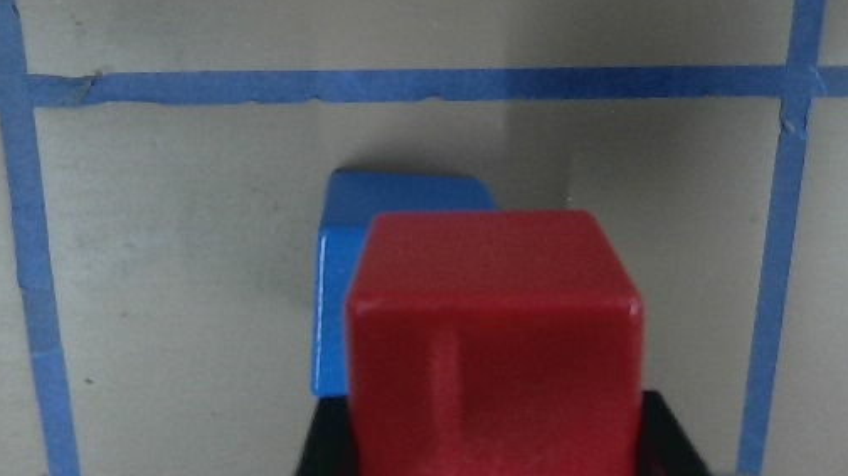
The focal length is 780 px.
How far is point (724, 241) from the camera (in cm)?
25.7
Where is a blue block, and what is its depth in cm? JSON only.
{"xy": [355, 195], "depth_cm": 22.0}
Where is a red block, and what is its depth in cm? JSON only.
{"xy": [495, 322], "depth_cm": 12.5}
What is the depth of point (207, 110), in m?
0.23
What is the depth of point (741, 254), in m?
0.26
